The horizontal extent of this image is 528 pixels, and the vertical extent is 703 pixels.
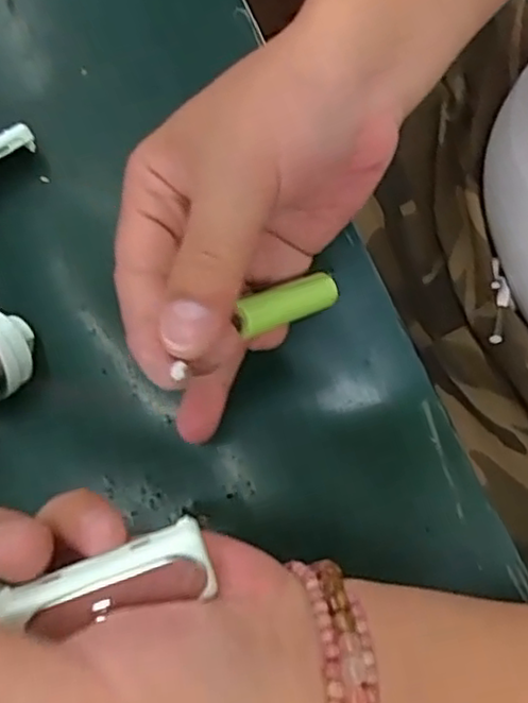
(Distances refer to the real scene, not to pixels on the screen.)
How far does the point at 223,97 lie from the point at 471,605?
19.8cm

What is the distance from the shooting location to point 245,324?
0.25 meters

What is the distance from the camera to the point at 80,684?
167 millimetres

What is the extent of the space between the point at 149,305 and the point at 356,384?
0.515 ft

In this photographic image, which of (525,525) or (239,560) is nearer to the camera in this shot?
(239,560)

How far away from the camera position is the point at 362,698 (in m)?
0.20

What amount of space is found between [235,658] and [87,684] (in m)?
0.04

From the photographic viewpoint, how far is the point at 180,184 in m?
0.24

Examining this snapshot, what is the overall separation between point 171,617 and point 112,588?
0.02 m

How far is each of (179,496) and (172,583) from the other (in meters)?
0.11

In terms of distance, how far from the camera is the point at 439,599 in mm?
256

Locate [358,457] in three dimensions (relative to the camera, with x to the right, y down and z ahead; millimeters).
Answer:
(46, 51, 358)

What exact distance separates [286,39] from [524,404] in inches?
11.31

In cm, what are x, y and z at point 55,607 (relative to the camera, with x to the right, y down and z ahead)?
(-5.6, 6.7, 19.4)

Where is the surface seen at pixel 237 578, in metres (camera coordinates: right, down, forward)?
(-0.008, 0.068, 0.223)

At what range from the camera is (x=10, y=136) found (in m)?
0.33

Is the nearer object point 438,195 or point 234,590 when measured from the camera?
point 234,590

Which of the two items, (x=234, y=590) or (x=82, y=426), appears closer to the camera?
(x=234, y=590)

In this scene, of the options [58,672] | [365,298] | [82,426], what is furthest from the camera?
[365,298]

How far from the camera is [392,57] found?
25.3 centimetres

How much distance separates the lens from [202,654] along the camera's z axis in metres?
0.18

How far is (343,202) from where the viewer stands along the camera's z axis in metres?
0.27

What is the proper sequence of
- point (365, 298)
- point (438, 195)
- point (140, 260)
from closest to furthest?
point (140, 260) → point (365, 298) → point (438, 195)
